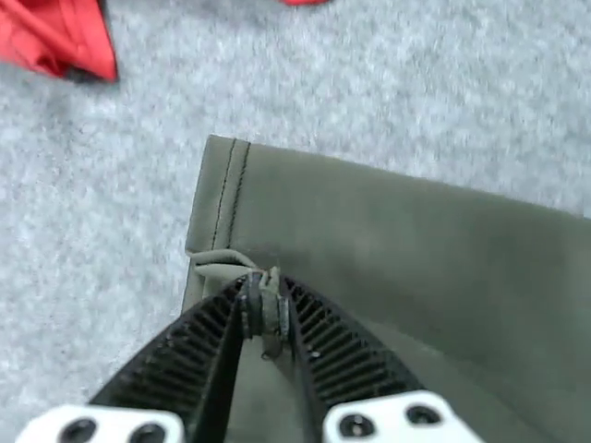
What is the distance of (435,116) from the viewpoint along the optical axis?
20.0cm

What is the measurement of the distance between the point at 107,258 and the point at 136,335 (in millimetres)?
36

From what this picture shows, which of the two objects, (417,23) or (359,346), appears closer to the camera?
(359,346)

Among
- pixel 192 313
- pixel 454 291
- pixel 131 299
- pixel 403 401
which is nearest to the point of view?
pixel 403 401

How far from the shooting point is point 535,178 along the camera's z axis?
0.195 m

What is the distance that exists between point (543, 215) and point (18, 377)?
22.0 cm

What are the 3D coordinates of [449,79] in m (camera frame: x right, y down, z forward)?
(0.079, -0.066, 0.203)

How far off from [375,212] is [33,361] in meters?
0.157

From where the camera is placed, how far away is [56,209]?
191mm

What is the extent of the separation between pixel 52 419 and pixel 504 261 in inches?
5.60

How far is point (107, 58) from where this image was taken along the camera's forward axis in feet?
0.643

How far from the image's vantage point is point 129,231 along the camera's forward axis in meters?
0.190

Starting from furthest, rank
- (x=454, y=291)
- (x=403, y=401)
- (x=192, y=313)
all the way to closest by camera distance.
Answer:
(x=454, y=291) > (x=192, y=313) > (x=403, y=401)

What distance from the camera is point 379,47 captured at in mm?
205

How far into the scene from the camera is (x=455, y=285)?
15.0 centimetres

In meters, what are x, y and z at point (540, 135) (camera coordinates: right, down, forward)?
(0.121, -0.038, 0.199)

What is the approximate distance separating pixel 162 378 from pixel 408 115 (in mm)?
163

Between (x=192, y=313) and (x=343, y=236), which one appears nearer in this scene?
(x=192, y=313)

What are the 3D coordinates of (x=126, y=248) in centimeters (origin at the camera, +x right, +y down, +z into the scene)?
(-7.1, 1.4, 18.8)

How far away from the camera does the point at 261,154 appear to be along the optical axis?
0.555 feet

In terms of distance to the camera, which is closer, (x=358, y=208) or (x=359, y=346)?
(x=359, y=346)

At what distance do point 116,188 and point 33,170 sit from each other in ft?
0.129

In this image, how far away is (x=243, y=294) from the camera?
4.69 inches
